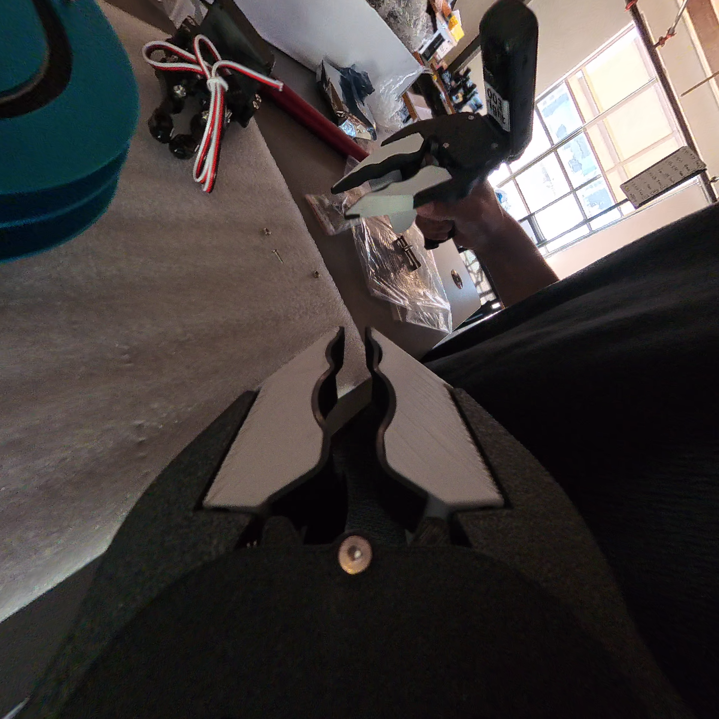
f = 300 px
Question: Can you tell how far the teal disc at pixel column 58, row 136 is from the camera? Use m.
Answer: 0.075 meters.

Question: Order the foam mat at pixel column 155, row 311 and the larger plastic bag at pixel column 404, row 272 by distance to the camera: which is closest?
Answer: The foam mat.

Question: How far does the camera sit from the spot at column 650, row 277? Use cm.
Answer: 21.0 centimeters.

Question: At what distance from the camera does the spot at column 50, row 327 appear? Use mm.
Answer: 116 millimeters.

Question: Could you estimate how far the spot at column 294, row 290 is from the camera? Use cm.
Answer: 21.8 centimeters.

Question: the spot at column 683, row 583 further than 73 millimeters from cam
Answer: Yes.

